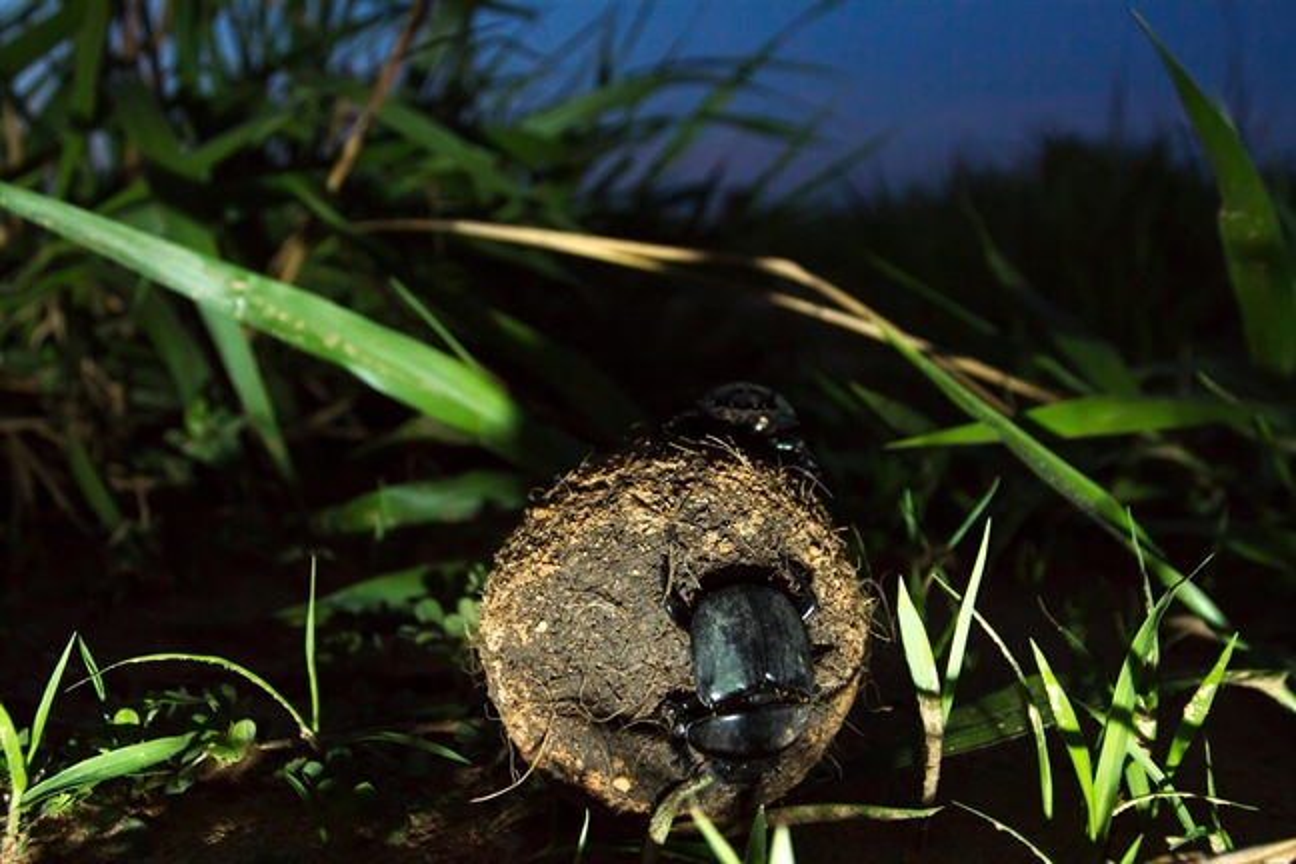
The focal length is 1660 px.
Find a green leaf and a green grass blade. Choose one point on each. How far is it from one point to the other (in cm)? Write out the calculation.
Green leaf: at (1243, 229), depth ≈ 27.1 cm
Green grass blade: at (1065, 481), depth ≈ 23.6 cm
Gap across the image ≈ 5.5 cm
Depth gap = 27.1 − 23.6 = 3.5 cm
Straight-line distance = √(gap across the image² + depth gap²) = √(5.5² + 3.5²) = 6.5 cm
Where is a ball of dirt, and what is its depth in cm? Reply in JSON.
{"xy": [623, 633], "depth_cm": 19.7}
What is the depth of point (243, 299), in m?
0.255
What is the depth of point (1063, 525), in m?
0.321
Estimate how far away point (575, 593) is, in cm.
19.9
